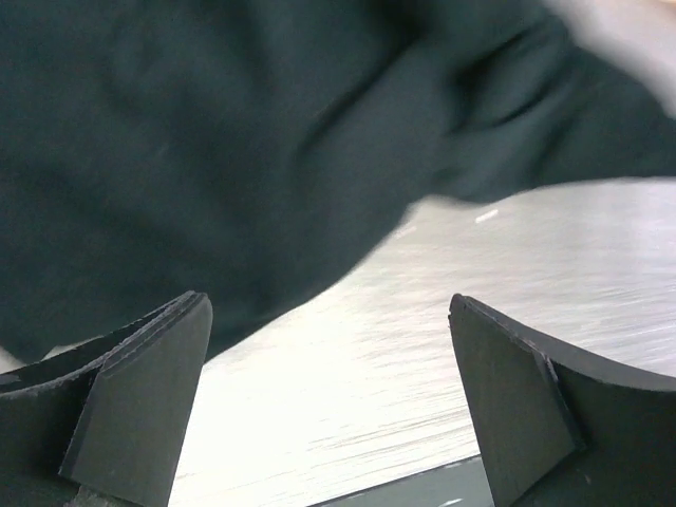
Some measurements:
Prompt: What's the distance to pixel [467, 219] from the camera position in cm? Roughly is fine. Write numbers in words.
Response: Thirty-one centimetres

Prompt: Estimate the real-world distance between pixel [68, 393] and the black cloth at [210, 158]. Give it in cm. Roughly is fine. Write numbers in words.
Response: Sixteen centimetres

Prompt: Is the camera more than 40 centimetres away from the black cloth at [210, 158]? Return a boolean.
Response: False

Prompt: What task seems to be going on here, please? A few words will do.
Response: Possibly handling or folding a cloth

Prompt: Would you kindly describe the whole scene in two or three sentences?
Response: A large piece of dark, wrinkled fabric lies across a pale, streaked surface, covering much of the upper left and reaching toward the right edge. Two dark gripper fingers come in from the lower left and lower right corners. The view is somewhat blurry, and a grey area shows along the bottom edge.

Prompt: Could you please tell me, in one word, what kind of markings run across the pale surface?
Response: Streaks

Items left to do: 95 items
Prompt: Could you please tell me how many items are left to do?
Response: 95 items

